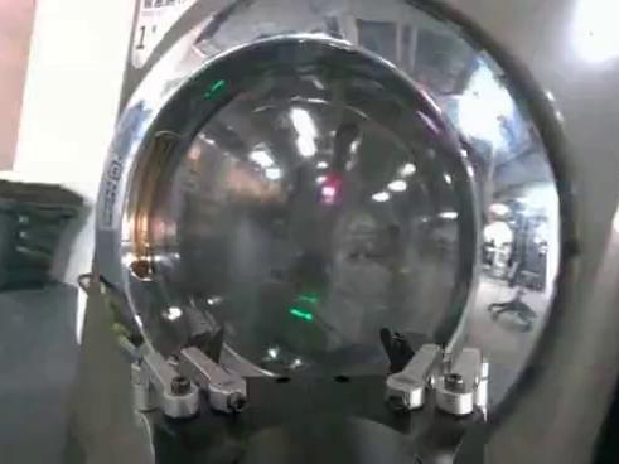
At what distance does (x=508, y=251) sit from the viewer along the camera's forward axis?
1.290 feet

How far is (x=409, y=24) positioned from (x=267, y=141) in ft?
0.657

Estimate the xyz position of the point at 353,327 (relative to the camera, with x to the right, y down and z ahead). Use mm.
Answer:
(51, 111, 489)

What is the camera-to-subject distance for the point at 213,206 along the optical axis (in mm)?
547

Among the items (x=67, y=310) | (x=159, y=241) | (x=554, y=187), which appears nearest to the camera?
(x=554, y=187)

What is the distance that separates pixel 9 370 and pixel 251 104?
3.455 ft

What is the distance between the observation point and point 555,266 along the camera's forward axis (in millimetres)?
386

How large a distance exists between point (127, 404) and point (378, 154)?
1.672 feet

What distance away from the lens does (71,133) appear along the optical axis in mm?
1794

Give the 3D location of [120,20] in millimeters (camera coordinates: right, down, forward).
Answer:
(-773, -860, 1664)

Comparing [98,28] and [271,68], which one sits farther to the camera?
[98,28]

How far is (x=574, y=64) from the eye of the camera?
1.280 ft

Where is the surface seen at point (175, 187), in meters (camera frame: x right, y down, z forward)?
(-0.180, -0.060, 0.553)

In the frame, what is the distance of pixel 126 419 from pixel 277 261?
34.9 cm

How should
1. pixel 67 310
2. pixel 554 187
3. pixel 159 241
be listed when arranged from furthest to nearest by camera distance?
pixel 67 310
pixel 159 241
pixel 554 187

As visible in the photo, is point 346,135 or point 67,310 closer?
point 346,135

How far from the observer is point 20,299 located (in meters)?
1.528

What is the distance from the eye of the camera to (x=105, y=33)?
1704 mm

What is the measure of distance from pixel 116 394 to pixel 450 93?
61.4cm

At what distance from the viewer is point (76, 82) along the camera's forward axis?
1781 mm

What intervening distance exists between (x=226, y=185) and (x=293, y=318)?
0.190m

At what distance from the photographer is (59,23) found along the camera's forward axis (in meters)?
1.820
